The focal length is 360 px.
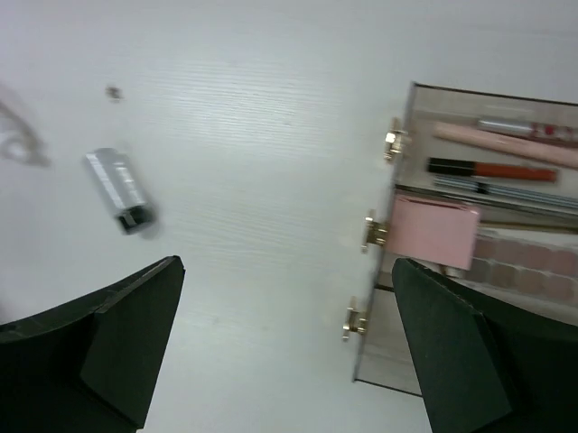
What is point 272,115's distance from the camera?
351mm

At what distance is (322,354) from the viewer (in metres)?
0.348

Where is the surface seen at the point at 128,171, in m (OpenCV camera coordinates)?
(-0.171, -0.047, 0.387)

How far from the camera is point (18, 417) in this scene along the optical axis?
0.064 m

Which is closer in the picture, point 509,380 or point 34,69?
point 509,380

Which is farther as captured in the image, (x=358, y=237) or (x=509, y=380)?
(x=358, y=237)

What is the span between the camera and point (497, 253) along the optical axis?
0.292 meters

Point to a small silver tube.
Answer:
(120, 189)

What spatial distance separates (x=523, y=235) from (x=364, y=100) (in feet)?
0.588

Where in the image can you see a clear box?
[378, 346]

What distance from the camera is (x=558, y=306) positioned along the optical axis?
0.285 meters

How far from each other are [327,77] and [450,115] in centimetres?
11.7

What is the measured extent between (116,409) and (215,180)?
0.938 ft

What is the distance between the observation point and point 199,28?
14.36 inches

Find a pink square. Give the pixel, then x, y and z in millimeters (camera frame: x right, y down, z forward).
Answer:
[433,233], at (123, 15, 295)

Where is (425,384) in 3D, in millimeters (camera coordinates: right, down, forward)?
(45, 55, 114)

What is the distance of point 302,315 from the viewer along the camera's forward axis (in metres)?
0.351

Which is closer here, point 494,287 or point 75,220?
point 494,287

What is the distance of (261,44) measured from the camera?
35.2cm

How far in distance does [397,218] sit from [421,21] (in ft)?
0.595
